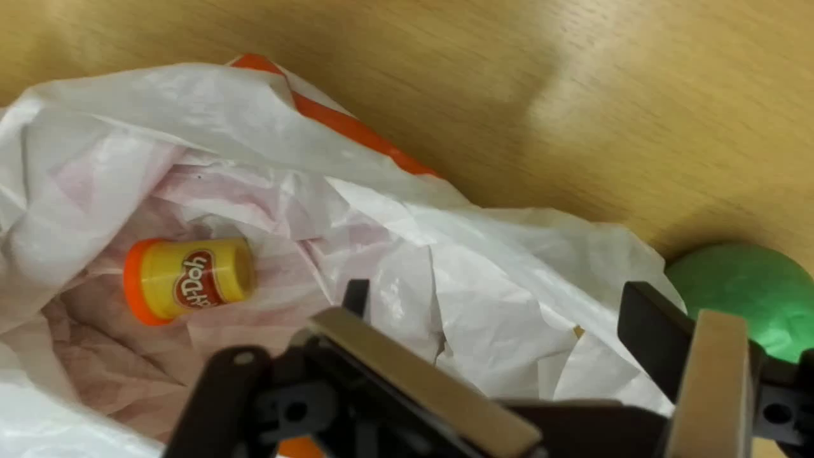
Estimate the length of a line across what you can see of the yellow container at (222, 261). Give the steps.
True span ≈ 4.0 cm
Edge pixels: (187, 242), (188, 313)
Apparent span = √((188 - 187)² + (313 - 242)²) = 71 px
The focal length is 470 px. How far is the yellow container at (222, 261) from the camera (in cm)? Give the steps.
Depth = focal length · true span / apparent span = 470 · 4.0 / 71 = 26.5 cm
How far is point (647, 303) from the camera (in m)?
0.145
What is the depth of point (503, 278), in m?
0.278
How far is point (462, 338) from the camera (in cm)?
28.6
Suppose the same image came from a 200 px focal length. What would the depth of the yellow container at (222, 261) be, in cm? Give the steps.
Depth = focal length · true span / apparent span = 200 · 4.0 / 71 = 11.3 cm
